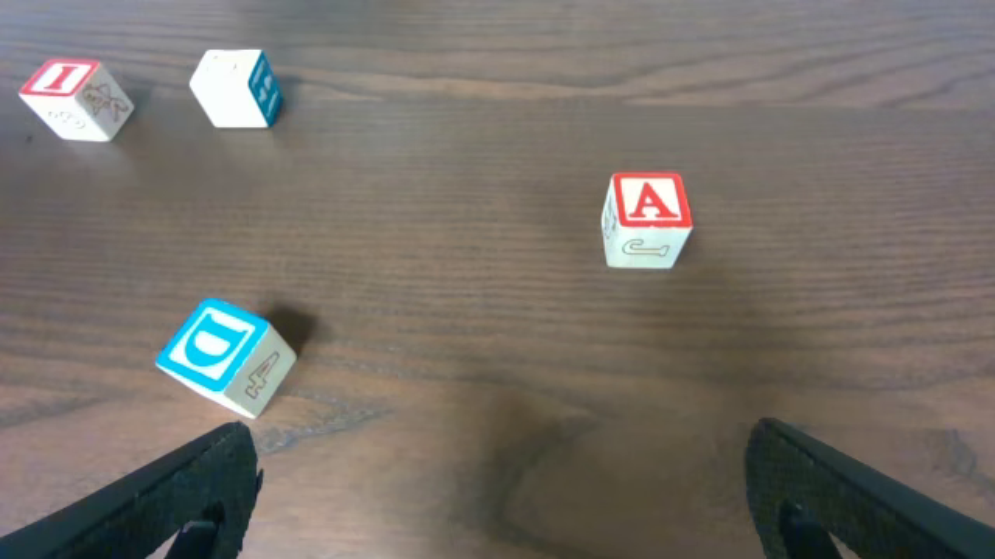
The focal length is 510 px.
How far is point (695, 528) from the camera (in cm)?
17.1
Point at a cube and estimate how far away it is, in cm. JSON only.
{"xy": [647, 210], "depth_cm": 20.6}
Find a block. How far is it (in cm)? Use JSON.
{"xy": [229, 357], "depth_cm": 17.4}
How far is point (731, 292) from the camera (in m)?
0.22
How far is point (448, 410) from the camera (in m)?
0.19
